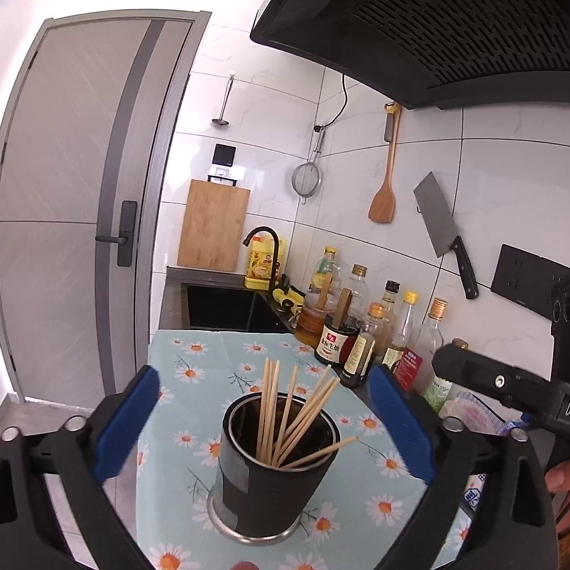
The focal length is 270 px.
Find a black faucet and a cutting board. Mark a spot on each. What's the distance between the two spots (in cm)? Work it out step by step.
Black faucet: pixel (261, 228), depth ≈ 98.0 cm
Cutting board: pixel (215, 214), depth ≈ 107.2 cm
Gap across the image ≈ 21.1 cm
Depth gap = 107.2 - 98.0 = 9.2 cm
Straight-line distance = √(gap across the image² + depth gap²) = √(21.1² + 9.2²) = 23.0 cm
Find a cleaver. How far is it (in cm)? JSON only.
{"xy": [434, 208], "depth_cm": 49.0}
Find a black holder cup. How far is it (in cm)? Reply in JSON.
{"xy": [256, 501], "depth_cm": 18.8}
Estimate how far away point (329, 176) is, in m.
0.94
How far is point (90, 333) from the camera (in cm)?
110.7
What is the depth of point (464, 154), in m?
0.40
